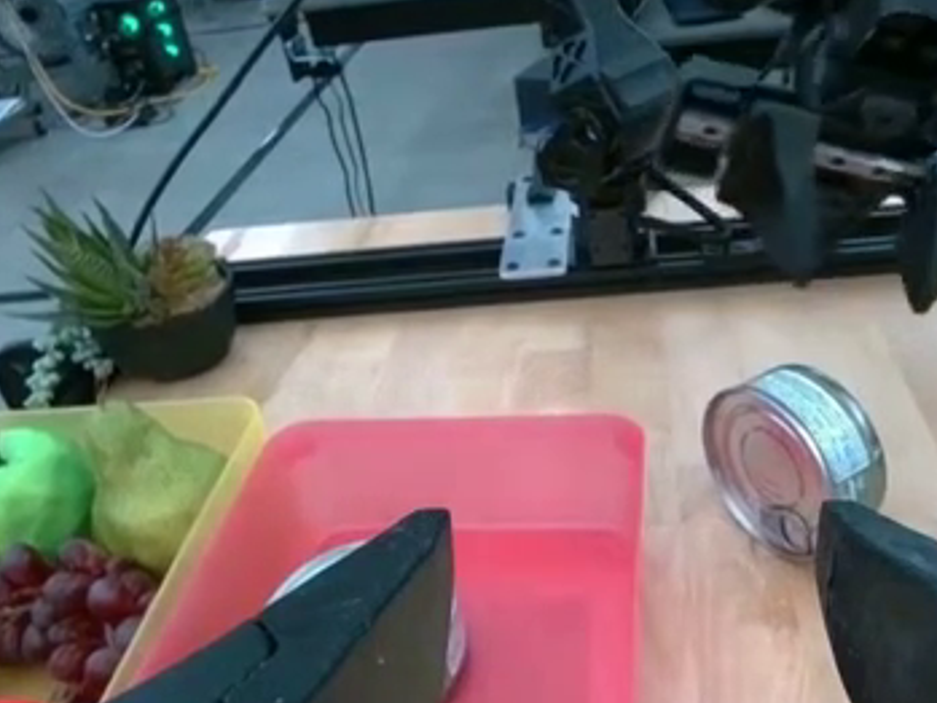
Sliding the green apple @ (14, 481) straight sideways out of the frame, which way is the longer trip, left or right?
right
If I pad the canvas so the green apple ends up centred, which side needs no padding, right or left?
right
